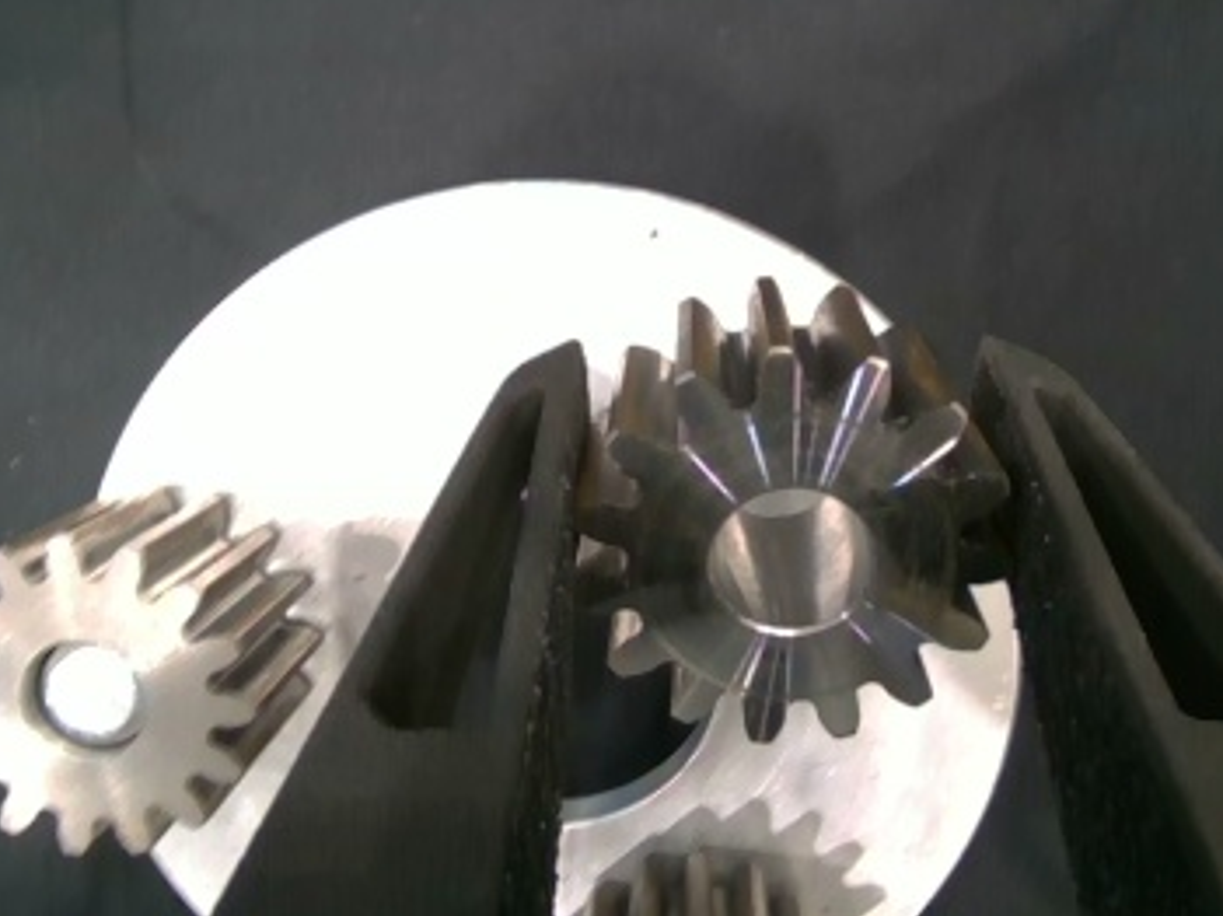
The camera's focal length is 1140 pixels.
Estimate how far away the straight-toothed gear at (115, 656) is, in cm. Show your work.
Physical size ~ 4.0 cm
Edge pixels: (51, 526), (199, 823)
Size in pixels = sqrt((199 - 51)**2 + (823 - 526)**2) = 332 px
Depth = focal length * physical size / size in pixels = 1140 * 4.0 / 332 = 13.7 cm
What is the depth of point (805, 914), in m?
0.167
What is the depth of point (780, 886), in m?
0.166
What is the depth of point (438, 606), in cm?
8.9
